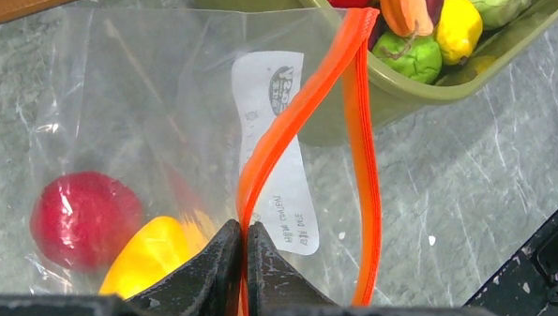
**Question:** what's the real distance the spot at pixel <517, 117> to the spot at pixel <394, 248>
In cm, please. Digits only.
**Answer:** 26.7

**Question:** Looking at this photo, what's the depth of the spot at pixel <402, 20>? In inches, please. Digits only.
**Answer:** 14.2

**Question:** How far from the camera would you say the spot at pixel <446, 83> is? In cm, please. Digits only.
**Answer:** 38.2

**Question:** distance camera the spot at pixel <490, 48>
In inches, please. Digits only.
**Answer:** 15.6

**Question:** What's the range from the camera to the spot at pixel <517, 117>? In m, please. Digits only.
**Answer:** 0.535

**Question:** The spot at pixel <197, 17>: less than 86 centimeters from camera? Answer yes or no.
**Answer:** yes

